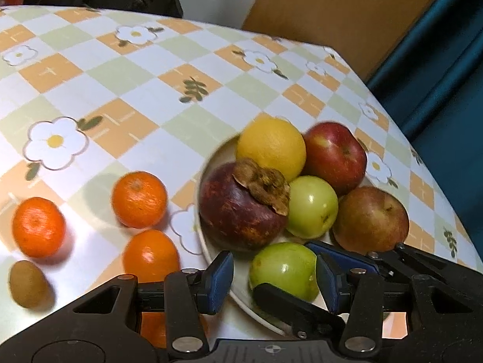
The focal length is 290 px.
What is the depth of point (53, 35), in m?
0.233
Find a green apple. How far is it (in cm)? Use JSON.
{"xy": [313, 207], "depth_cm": 20.3}
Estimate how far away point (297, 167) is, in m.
0.220
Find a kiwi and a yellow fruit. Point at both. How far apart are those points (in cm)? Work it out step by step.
Kiwi: pixel (29, 280), depth ≈ 10.7 cm
Yellow fruit: pixel (271, 141), depth ≈ 21.1 cm
Gap in the image plane ≈ 14.9 cm
Depth gap = 21.1 − 10.7 = 10.4 cm
Total distance = √(gap in the image plane² + depth gap²) = √(14.9² + 10.4²) = 18.2 cm
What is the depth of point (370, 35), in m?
0.545
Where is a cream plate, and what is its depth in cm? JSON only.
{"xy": [241, 281], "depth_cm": 17.8}
